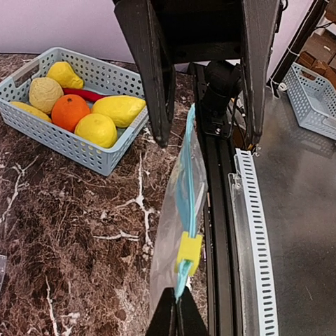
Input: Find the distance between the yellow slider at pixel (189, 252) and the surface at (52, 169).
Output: 376 millimetres
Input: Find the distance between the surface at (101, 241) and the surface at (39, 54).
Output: 611 millimetres
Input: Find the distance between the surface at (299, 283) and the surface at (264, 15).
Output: 445 millimetres
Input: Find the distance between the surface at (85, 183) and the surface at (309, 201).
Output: 480 millimetres
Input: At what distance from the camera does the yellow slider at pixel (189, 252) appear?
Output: 86 millimetres
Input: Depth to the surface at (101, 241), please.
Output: 345 millimetres
